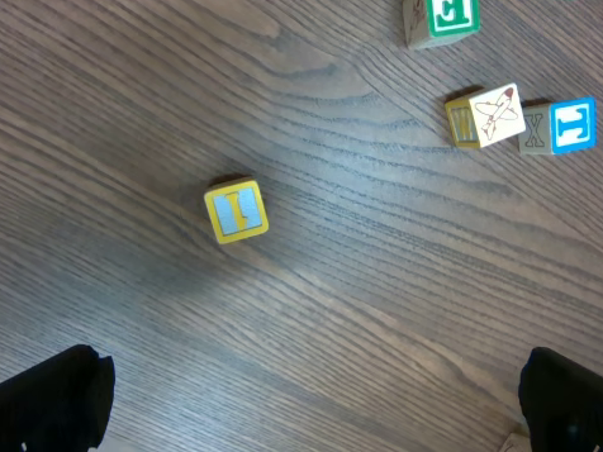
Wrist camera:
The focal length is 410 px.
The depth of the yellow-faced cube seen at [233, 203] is 8.8 inches.
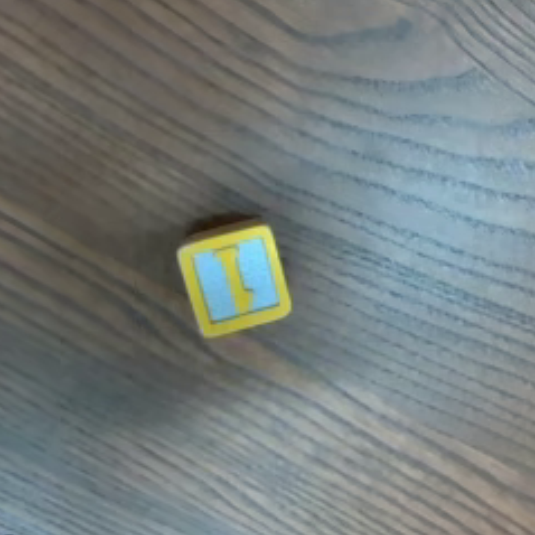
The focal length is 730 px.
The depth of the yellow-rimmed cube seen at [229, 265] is 8.8 inches.
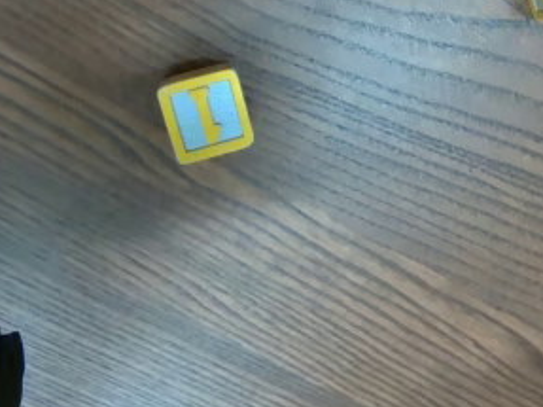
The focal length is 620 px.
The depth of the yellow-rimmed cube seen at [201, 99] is 8.8 inches.
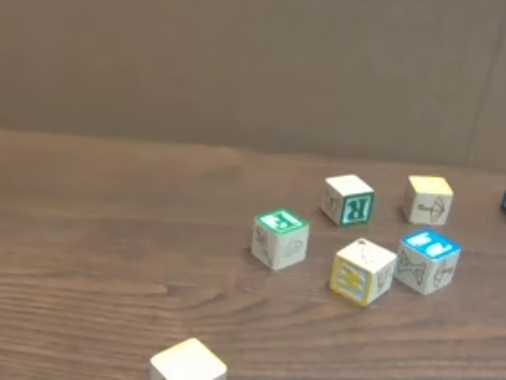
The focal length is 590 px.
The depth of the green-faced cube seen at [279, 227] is 16.6 inches.
